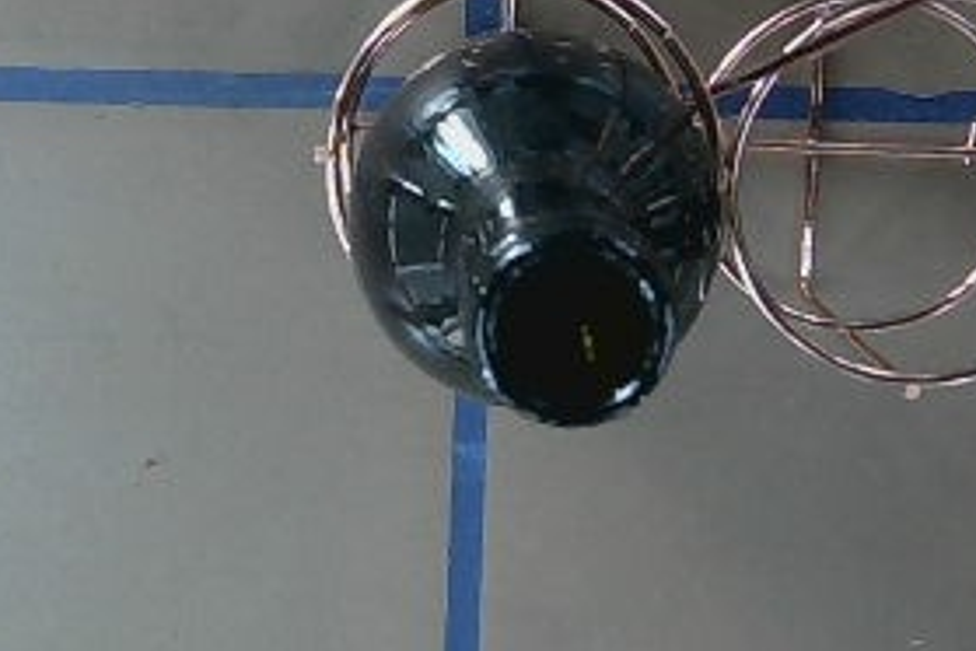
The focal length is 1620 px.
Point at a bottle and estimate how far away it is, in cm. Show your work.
Pixel: (522, 117)
Edges: (359, 152), (706, 284)
Apparent size = sqrt((706 - 359)**2 + (284 - 152)**2) = 371 px
Physical size ~ 6.9 cm
Depth = focal length * physical size / apparent size = 1620 * 6.9 / 371 = 30.1 cm
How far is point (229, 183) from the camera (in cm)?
46.1
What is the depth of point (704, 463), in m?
0.470
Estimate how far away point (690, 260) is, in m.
0.291
